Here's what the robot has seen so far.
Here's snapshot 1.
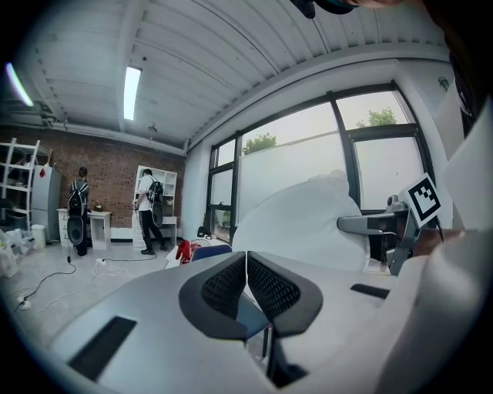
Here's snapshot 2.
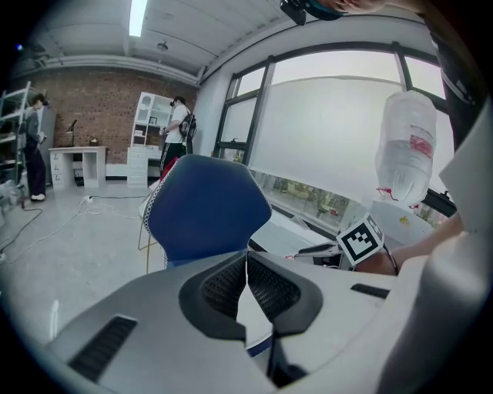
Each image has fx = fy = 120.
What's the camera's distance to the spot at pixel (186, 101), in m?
2.38
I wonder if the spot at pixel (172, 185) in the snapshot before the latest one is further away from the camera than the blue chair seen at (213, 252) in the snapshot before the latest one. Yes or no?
yes
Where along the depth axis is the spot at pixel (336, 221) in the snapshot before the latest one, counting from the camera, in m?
0.20
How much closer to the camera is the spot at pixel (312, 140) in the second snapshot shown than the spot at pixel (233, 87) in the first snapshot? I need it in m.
0.41
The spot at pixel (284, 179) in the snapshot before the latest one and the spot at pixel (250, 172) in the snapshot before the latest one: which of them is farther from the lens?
spot at pixel (250, 172) in the snapshot before the latest one
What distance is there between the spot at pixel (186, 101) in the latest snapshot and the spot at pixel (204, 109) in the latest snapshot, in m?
0.98
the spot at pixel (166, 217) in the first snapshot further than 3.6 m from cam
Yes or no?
no
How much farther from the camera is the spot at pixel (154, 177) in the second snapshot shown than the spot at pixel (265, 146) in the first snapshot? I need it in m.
0.59
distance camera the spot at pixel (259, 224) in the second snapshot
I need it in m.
0.51
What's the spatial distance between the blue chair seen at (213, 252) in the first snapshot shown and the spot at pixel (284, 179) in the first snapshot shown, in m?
1.31
